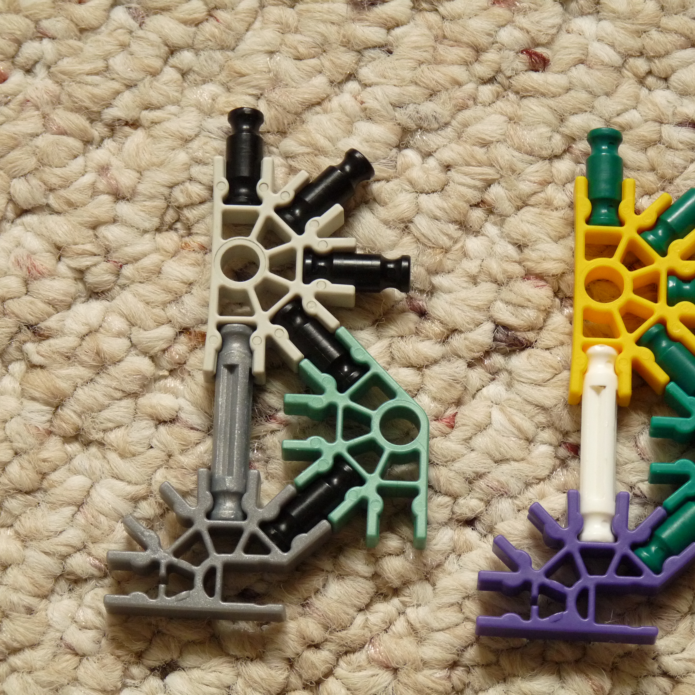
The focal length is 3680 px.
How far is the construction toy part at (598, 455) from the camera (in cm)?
58.6
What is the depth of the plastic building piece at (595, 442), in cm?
58.6
